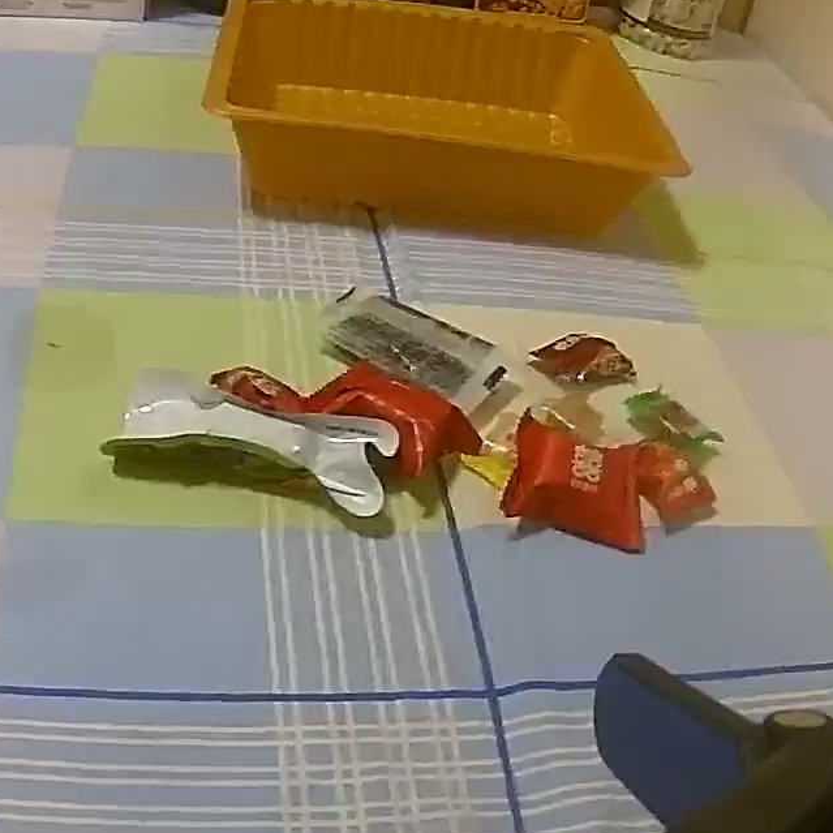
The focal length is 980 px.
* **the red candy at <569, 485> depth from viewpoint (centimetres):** 37.0
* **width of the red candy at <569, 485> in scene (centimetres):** 3.6
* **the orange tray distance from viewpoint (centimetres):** 49.7
